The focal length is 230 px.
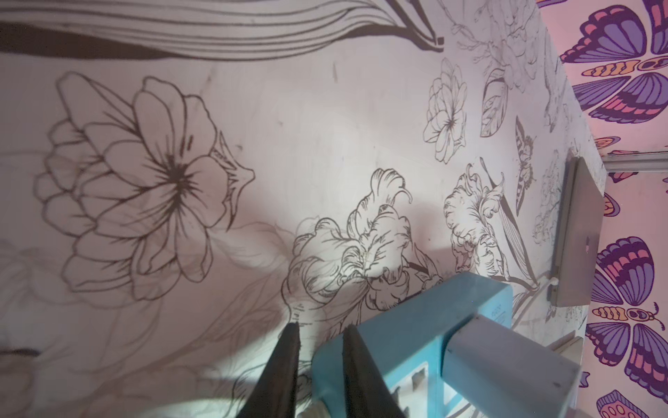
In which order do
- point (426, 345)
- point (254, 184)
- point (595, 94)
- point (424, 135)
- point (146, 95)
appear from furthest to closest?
point (595, 94)
point (424, 135)
point (426, 345)
point (254, 184)
point (146, 95)

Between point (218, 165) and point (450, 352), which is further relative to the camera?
point (450, 352)

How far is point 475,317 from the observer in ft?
0.436

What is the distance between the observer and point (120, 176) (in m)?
0.069

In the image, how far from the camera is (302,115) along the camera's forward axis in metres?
0.101

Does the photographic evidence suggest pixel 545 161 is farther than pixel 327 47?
Yes

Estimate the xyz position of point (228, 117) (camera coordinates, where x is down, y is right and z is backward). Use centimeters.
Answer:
(-3.0, -3.4, -8.5)

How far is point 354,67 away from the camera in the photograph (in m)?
0.116

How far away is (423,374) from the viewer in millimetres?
113

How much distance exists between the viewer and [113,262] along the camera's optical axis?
0.070 meters

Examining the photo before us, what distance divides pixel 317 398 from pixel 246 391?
32 millimetres

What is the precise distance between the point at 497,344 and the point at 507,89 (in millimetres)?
217

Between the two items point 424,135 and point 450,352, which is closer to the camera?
point 450,352

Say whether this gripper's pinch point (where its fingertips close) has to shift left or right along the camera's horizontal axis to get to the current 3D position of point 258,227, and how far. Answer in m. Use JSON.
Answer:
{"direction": "left", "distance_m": 0.026}

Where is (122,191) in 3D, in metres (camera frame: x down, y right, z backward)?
(-0.004, -0.060, -0.070)

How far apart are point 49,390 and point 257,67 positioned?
11.2cm

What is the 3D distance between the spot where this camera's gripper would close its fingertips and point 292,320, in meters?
0.018

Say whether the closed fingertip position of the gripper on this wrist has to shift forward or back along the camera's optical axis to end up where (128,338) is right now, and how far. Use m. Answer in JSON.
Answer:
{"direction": "back", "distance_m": 0.022}

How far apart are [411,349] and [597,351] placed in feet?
2.778

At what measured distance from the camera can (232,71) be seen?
0.085 metres

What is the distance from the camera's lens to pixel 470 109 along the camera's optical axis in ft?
0.601

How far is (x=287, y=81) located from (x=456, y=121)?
0.137 m

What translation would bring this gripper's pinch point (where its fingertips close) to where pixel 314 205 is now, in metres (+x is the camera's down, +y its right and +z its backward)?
(-0.050, -0.004, -0.013)

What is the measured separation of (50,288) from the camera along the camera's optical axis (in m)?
0.063

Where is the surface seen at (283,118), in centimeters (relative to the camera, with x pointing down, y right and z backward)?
(-3.3, -1.6, -9.7)

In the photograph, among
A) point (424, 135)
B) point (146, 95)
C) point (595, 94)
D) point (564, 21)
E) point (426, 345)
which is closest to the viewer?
point (146, 95)

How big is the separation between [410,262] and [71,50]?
0.170 metres
